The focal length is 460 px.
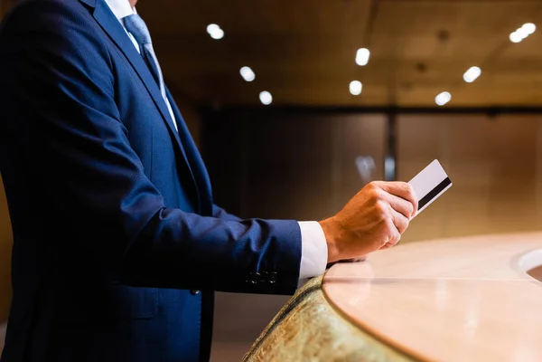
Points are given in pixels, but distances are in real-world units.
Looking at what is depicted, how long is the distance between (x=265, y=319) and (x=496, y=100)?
397cm

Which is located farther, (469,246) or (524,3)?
(524,3)

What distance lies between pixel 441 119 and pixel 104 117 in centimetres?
520

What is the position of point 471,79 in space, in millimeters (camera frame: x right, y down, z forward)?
(2221, -1128, 5062)

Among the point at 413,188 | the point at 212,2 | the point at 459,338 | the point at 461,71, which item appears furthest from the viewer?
the point at 461,71

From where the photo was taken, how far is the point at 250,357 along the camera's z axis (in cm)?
60

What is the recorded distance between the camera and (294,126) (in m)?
5.05

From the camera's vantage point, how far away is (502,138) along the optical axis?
5418 millimetres

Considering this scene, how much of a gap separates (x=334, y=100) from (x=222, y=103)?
124 cm

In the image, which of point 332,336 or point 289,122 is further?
point 289,122

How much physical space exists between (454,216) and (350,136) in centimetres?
166

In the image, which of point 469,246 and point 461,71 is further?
point 461,71

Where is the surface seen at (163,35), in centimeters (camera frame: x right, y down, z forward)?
(-102, -138, 434)

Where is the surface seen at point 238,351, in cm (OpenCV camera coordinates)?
(-19, 96, 258)

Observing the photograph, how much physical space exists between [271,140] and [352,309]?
4586mm

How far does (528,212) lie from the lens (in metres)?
5.65

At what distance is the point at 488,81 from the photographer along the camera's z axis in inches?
202

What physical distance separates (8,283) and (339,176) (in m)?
3.34

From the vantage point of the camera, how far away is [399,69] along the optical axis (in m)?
4.92

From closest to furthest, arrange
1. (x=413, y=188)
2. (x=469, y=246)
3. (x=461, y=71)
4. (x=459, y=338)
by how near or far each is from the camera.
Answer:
1. (x=459, y=338)
2. (x=413, y=188)
3. (x=469, y=246)
4. (x=461, y=71)

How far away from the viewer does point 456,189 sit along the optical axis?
543 cm

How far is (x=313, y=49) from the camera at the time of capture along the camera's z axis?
461 cm

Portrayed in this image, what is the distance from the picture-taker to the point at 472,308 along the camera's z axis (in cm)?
52
